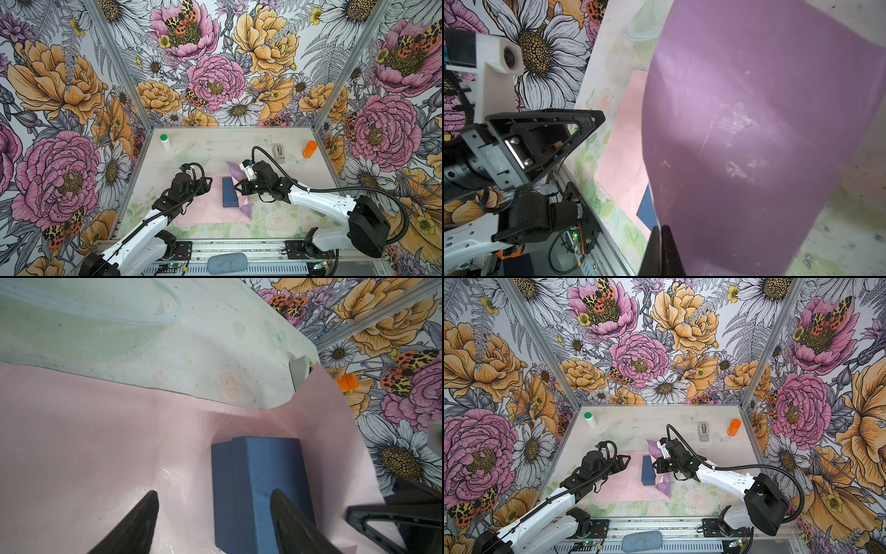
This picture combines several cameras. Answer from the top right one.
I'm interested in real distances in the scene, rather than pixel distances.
Query: What is the direct line distance between the spot at column 522, row 141 and the spot at column 517, row 83?
Result: 48.1 centimeters.
Query: How much distance separates the camera from the spot at column 556, row 106?
Result: 56.0 centimeters.
Query: I'm wondering how far the spot at column 556, row 106 is from the spot at column 538, row 158.
Result: 50.3 centimeters.
Query: Which is the more distant of the spot at column 531, row 19 and the spot at column 522, row 141?
Result: The spot at column 531, row 19.
